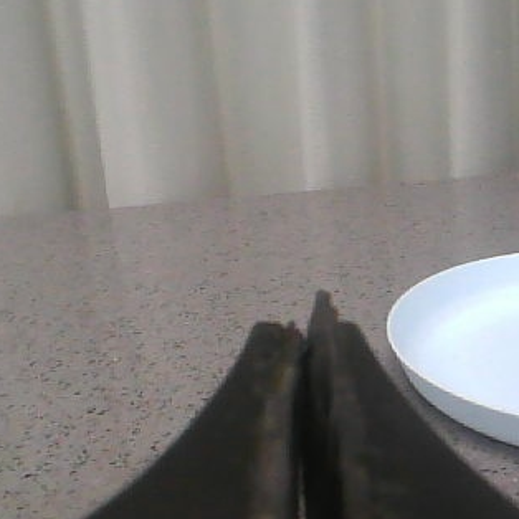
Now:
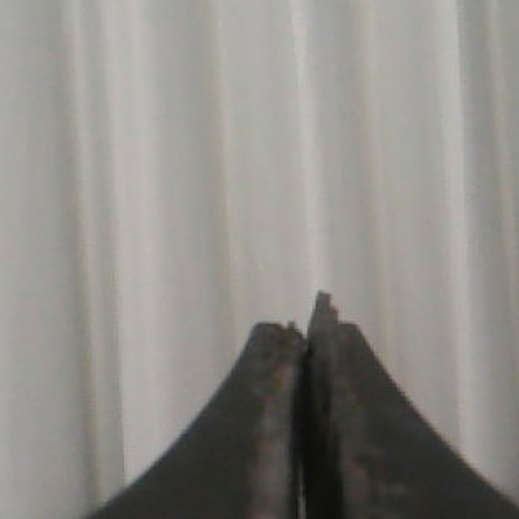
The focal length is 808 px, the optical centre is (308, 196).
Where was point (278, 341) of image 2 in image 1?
on the gripper
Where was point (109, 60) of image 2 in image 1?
out of view
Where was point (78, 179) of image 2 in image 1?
out of view
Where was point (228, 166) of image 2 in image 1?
out of view
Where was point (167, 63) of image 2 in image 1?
out of view
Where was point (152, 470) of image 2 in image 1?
on the gripper
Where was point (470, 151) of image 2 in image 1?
out of view
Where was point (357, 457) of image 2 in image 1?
on the gripper
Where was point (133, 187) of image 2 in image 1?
out of view
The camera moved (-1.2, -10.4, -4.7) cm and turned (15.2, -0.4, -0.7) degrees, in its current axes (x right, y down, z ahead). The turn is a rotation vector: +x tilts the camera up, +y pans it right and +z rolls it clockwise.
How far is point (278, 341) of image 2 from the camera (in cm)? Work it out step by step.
Match in image 1: it moves with the camera, so can't triangulate
Depth ≈ 11.5 cm
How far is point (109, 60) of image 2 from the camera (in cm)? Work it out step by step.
Match in image 1: out of view, so can't triangulate
Depth ≈ 76.3 cm
